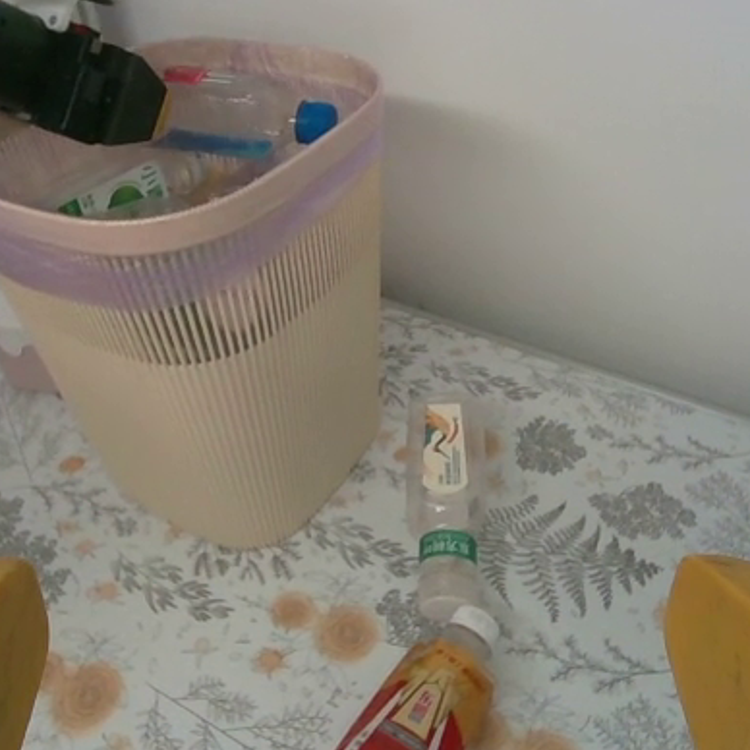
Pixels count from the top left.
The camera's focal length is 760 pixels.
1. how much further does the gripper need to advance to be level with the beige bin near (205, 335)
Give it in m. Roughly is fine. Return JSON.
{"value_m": 0.31}
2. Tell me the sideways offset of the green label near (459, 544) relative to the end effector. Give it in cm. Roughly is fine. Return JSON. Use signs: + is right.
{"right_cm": 7}
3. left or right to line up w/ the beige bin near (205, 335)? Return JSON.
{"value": "left"}
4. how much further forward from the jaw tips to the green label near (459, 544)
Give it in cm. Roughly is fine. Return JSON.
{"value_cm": 32}
